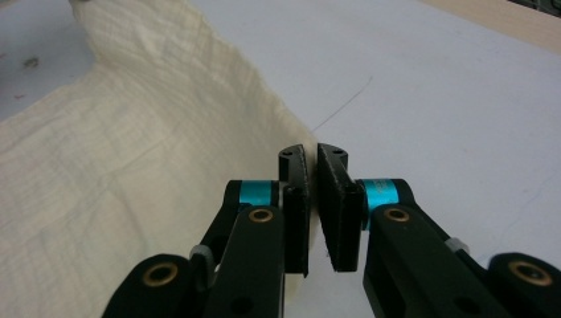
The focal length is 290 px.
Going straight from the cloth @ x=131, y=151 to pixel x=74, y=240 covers 73 mm.
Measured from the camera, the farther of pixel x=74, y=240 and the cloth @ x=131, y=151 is the cloth @ x=131, y=151.
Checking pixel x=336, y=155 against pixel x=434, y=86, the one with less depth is pixel x=336, y=155.
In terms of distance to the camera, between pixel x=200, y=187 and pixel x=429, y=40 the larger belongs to pixel x=429, y=40.
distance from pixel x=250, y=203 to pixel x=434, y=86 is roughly 202 mm
